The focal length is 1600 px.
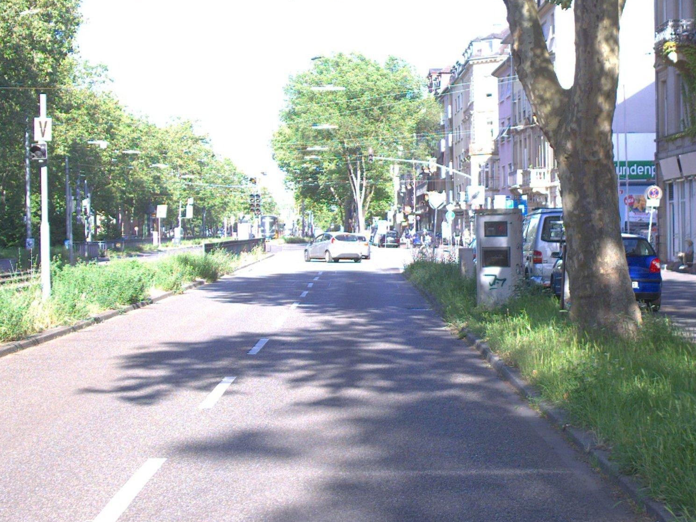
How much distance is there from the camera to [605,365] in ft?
44.2

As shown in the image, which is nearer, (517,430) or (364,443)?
(364,443)

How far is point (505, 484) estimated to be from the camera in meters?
9.89

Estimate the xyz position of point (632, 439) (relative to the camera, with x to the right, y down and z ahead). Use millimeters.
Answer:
(1838, 1146, 10327)

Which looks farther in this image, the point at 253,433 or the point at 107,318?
the point at 107,318

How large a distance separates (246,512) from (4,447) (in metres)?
3.14

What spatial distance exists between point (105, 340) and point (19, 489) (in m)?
12.6

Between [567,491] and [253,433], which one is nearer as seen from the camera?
[567,491]

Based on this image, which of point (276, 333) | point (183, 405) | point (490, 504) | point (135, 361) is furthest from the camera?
point (276, 333)

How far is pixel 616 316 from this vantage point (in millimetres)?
16787

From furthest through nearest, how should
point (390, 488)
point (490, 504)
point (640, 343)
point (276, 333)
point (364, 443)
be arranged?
point (276, 333), point (640, 343), point (364, 443), point (390, 488), point (490, 504)

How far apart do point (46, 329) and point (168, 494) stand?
1215 centimetres

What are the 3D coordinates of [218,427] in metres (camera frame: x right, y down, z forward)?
(-1.02, 1.31, 12.69)

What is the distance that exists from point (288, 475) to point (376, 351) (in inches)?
425

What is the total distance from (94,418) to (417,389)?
149 inches

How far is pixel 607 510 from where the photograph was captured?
29.6ft

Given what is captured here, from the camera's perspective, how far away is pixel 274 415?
13.5 metres

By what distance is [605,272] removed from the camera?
16.9 meters

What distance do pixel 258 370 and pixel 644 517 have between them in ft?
31.1

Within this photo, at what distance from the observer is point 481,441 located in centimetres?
1180

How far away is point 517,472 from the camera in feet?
34.1

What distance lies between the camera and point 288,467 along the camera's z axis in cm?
1056

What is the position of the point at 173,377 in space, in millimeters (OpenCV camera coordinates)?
(-1838, 1219, 16874)
